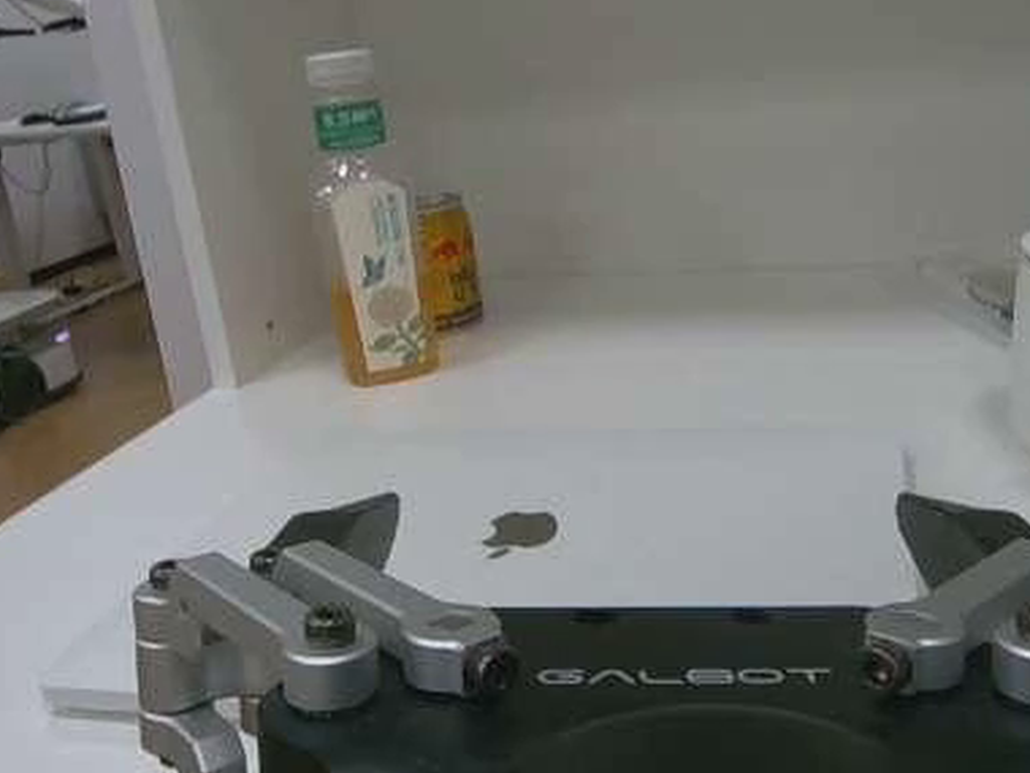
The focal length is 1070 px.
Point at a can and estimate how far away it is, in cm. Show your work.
Location: (443, 226)
Endpoints: (438, 193), (456, 327)
Apparent span = sqrt((456 - 438)^2 + (327 - 193)^2) = 135 px
Actual span ≈ 9.4 cm
Distance = focal length * actual span / apparent span = 1070 * 9.4 / 135 = 74.5 cm
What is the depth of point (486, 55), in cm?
82.9
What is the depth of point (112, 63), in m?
0.923
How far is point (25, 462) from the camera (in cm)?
254.7
